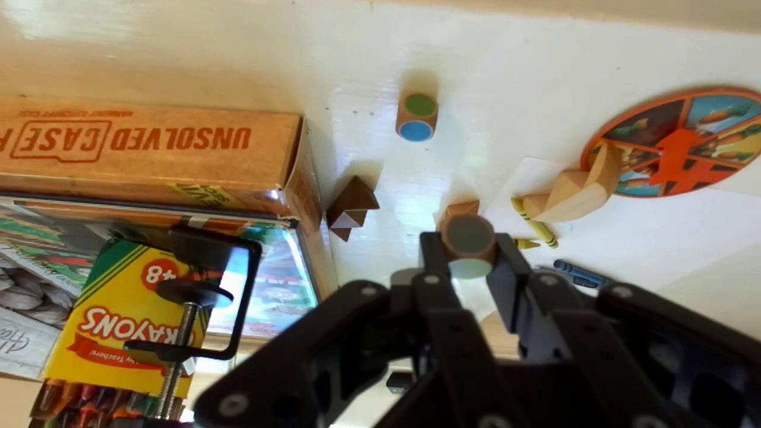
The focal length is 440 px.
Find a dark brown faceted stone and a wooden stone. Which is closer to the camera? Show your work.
Dark brown faceted stone: pixel (354, 207), depth ≈ 30.1 cm
Wooden stone: pixel (468, 235), depth ≈ 15.9 cm
Depths: 15.9 < 30.1
Answer: wooden stone
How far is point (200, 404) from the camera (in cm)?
8.1
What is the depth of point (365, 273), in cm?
45.9
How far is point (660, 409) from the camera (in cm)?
7.2
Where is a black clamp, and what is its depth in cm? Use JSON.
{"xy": [252, 279], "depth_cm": 25.7}
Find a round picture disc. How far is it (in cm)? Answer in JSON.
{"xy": [713, 145], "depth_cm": 24.4}
